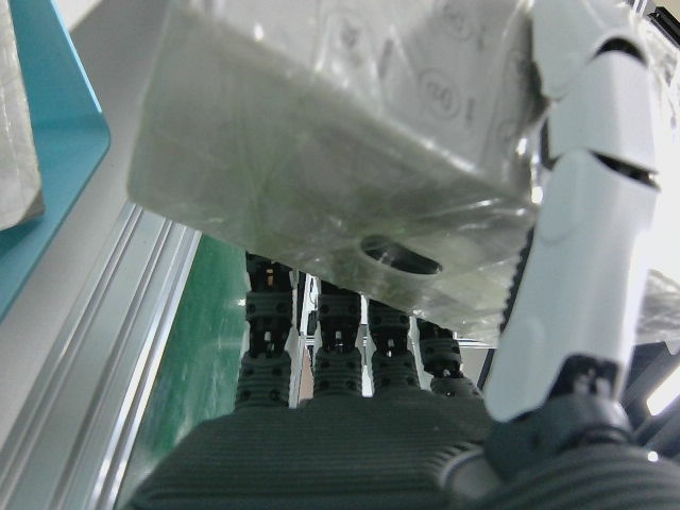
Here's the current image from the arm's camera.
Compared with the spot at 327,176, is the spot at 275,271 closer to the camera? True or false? false
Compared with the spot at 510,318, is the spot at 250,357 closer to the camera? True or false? false
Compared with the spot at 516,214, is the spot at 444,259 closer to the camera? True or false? false
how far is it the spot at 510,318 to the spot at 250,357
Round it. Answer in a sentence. They're about 10 cm apart.
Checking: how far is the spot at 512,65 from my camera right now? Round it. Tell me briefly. Depth: 10 cm.
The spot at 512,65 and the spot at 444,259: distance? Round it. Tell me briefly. Straight line: 5 cm.
